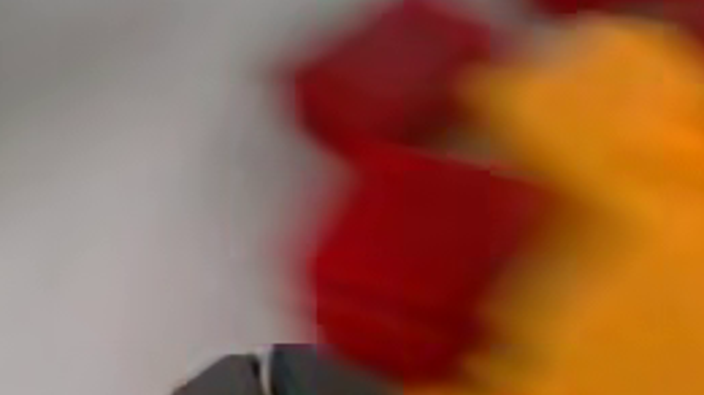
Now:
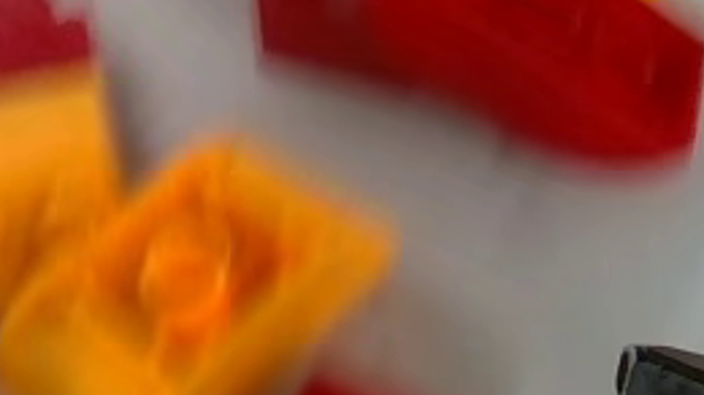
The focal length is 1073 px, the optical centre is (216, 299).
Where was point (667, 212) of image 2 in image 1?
out of view
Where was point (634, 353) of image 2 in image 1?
on the gripper
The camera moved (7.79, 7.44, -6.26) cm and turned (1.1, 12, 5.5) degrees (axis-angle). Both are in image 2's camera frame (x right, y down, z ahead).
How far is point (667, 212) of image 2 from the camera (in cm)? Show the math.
Match in image 1: out of view, so can't triangulate
Estimated depth ~ 17.2 cm
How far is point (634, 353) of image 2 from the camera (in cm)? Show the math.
Match in image 1: it moves with the camera, so can't triangulate
Estimated depth ~ 10.5 cm
